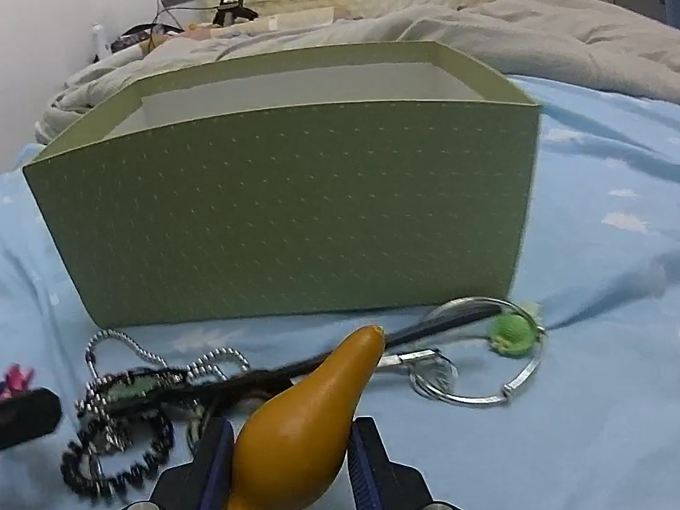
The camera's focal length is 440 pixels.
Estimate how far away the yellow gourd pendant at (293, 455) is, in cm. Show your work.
Real size ~ 2.6 cm
Opposite edges: (247, 420), (331, 484)
Size in pixels = sqrt((331 - 247)**2 + (484 - 420)**2) = 106 px
Distance from the camera = focal length * real size / size in pixels = 440 * 2.6 / 106 = 10.8 cm
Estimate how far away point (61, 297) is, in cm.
27.4
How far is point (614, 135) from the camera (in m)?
0.35
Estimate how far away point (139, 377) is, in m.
0.18
